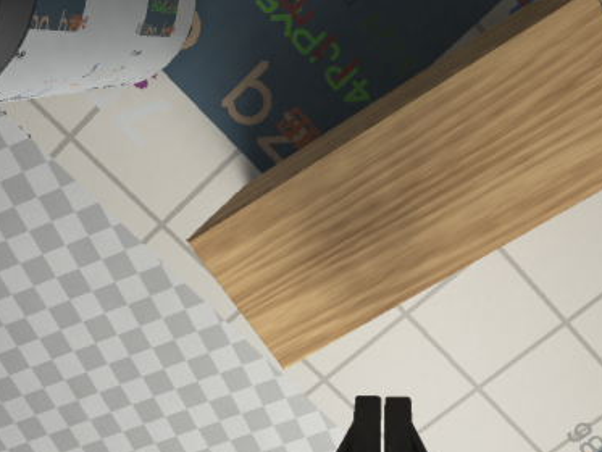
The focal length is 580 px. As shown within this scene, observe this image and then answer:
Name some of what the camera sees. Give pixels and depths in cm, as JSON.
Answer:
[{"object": "block", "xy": [434, 176], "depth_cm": 15.9}, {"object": "can", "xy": [18, 15], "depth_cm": 13.0}]

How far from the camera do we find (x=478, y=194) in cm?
15.9

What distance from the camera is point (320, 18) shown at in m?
0.222

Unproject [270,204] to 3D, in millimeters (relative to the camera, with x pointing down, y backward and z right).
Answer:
(-6, -169, -8)

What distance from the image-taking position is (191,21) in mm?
224

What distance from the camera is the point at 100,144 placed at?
0.250m

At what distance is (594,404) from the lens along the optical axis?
0.828 feet

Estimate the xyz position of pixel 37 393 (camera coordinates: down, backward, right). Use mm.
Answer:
(79, -292, -122)

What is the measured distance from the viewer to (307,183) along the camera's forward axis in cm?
16.5

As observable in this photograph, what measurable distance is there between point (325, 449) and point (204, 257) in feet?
0.487

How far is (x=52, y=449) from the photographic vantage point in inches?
11.83

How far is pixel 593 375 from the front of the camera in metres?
0.248

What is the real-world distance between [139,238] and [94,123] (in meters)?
0.050
